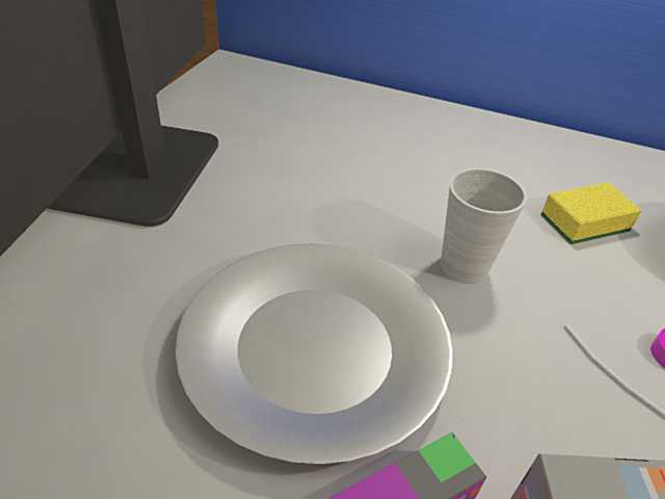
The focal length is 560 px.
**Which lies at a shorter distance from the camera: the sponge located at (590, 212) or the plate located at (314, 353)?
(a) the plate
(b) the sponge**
a

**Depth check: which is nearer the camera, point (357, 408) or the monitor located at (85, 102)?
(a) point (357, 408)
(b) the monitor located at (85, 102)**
a

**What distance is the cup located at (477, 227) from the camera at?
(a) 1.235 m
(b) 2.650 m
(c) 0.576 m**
c

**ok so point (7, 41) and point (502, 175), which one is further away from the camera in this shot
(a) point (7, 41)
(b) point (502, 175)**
b

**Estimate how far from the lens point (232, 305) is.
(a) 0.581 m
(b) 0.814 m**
a

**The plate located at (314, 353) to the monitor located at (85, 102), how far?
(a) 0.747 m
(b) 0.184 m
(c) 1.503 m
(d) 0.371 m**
d

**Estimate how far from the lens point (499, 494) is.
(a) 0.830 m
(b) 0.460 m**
b

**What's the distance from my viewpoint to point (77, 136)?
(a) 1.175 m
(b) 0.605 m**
b

